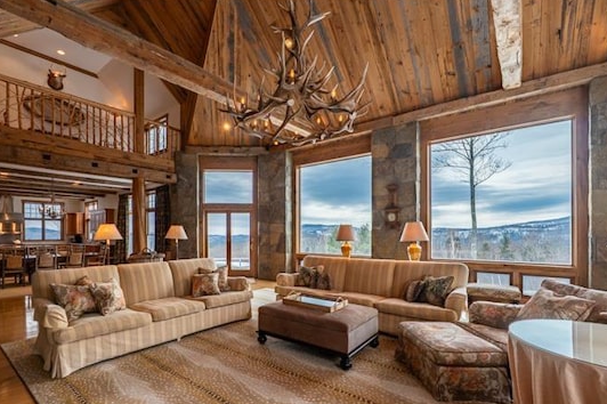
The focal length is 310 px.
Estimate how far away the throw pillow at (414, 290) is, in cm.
395.2
